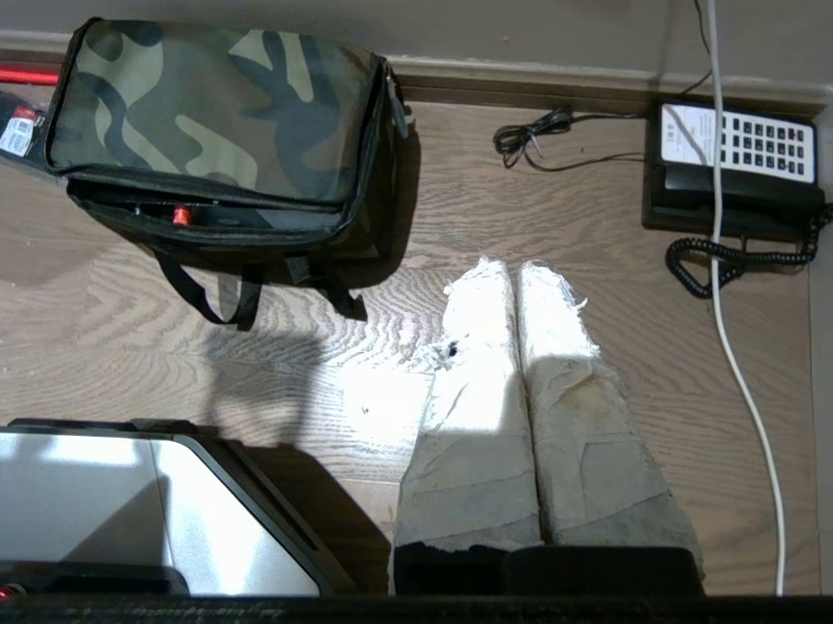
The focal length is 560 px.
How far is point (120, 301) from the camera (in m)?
0.711
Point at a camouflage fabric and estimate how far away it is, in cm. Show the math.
Location: (224, 105)
Edges: (66, 86), (360, 125)
Span in pixels = sqrt((360 - 66)^2 + (125 - 86)^2) = 297 px
True span: about 30.3 cm
Depth = focal length * true span / span in pixels = 560 * 30.3 / 297 = 57.1 cm
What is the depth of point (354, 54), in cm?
57.7
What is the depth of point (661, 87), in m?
0.705
